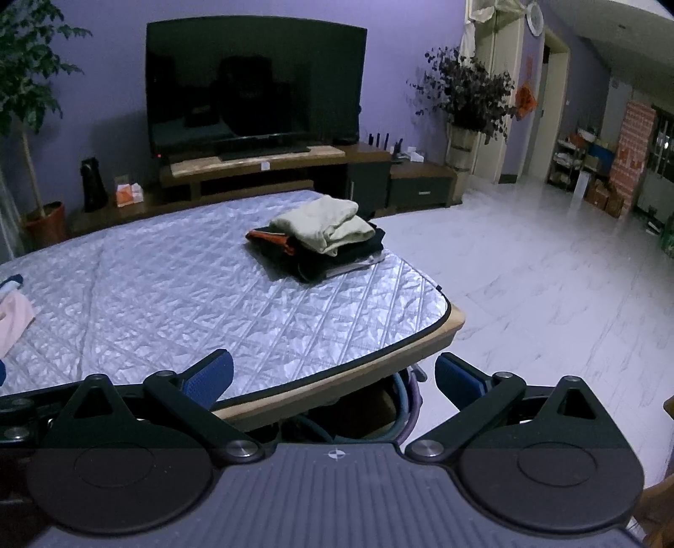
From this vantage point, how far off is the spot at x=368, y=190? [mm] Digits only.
1675
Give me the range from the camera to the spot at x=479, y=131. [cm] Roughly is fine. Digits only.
180
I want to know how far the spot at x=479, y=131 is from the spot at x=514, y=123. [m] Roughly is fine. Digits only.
1.40
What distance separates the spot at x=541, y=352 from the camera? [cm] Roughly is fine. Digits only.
103
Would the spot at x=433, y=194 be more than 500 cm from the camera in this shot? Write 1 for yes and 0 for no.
0
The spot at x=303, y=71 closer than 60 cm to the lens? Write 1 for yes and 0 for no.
0
